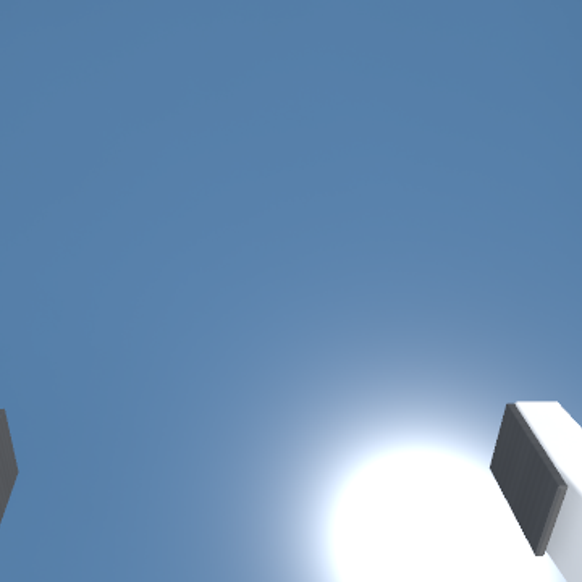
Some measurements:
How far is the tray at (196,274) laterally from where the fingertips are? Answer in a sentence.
The left/right displacement of the tray at (196,274) relative to the tool tip is 0.5 inches to the left.
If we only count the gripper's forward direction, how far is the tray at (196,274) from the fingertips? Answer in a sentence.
Counting only the direction the gripper points, the tray at (196,274) is ahead of the jaw tips by 1.5 inches.
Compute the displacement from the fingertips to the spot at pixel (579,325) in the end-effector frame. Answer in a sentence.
For the tool tip to get to the spot at pixel (579,325), move it 3.0 inches to the right, 0.3 inches up and 1.2 inches forward.
